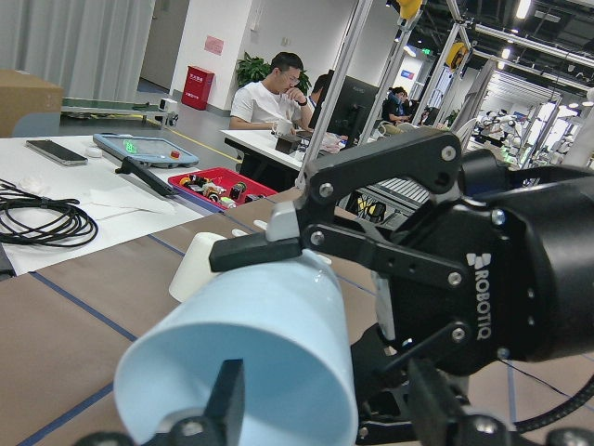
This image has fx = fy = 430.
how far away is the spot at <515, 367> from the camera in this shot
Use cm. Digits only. 84.7
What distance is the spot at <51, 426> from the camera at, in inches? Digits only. 16.8
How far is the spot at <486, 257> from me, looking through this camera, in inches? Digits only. 6.9
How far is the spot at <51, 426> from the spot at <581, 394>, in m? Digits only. 0.458
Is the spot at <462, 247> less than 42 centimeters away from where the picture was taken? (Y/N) Y.
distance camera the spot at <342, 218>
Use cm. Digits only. 18.5
